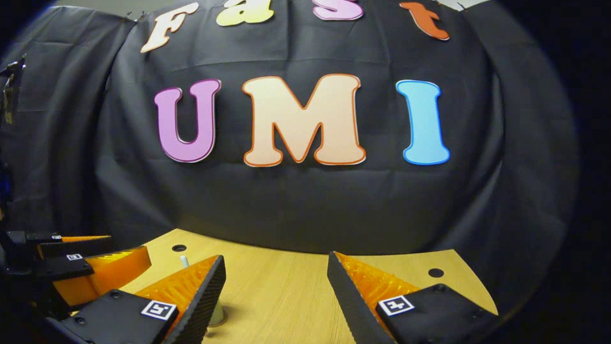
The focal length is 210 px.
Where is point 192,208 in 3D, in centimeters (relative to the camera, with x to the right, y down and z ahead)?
(-43.0, 16.4, 68.5)

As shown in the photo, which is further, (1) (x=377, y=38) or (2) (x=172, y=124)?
(2) (x=172, y=124)

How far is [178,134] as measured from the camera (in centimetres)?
62.9

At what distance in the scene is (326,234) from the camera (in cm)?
64.3

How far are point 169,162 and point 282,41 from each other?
0.638 meters

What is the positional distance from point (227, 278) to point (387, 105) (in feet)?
2.447

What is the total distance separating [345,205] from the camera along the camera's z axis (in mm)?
615

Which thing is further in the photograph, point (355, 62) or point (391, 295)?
point (355, 62)

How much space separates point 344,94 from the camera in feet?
1.778

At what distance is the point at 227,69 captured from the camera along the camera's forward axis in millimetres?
557

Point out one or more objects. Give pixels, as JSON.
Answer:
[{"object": "cup", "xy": [216, 316]}]

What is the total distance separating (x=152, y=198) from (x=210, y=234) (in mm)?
318

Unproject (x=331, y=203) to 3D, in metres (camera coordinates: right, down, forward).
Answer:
(0.082, 0.108, 0.618)

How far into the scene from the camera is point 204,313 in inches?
2.87

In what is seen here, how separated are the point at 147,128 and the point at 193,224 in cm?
48.4

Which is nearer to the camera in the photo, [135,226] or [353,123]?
[353,123]

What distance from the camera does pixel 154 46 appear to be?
51.2 cm

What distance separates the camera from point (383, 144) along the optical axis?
571 mm
